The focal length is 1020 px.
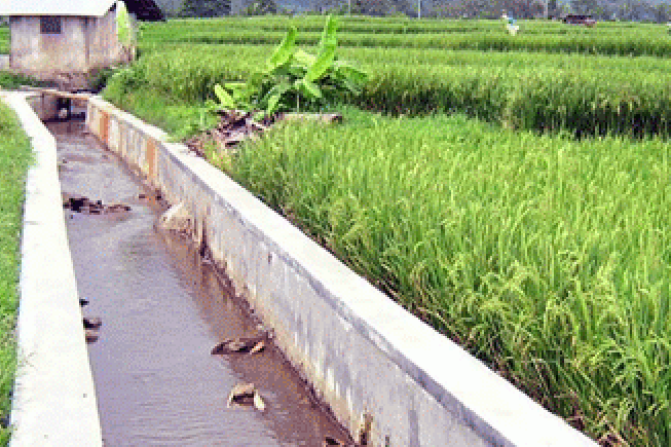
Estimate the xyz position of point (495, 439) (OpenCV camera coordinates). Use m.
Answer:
(0.40, 0.53, 2.53)

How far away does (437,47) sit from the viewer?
2159 centimetres

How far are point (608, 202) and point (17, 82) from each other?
1781 cm

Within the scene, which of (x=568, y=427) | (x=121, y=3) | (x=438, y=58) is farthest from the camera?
(x=121, y=3)

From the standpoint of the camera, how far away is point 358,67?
378 inches

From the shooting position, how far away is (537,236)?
342 cm

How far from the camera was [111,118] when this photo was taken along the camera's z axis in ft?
44.1

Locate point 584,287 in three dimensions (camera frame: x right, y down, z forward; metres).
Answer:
(0.75, 0.19, 3.04)

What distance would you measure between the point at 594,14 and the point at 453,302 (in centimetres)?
7461

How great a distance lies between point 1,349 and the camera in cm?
358

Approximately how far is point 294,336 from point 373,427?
1.11 m

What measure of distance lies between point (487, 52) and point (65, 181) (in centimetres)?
920

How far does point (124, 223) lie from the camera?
8.14 metres

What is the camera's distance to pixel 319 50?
29.4 feet

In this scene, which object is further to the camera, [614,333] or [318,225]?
[318,225]

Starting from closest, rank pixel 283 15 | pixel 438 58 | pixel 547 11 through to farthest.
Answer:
pixel 438 58, pixel 283 15, pixel 547 11

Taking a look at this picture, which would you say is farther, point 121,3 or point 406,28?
point 406,28

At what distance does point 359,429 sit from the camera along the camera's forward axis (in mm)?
3736

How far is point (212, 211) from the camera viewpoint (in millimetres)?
6687

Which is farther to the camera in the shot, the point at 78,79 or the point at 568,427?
the point at 78,79

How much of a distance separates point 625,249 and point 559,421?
2.93 ft

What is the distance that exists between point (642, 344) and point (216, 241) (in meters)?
4.37

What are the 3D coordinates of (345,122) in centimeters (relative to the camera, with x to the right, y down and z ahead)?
(8, -78, 794)
